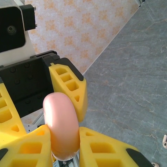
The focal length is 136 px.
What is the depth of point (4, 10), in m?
0.11
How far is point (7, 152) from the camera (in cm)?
6.0
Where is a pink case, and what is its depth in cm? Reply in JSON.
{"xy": [60, 111], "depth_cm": 8.6}
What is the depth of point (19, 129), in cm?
9.8
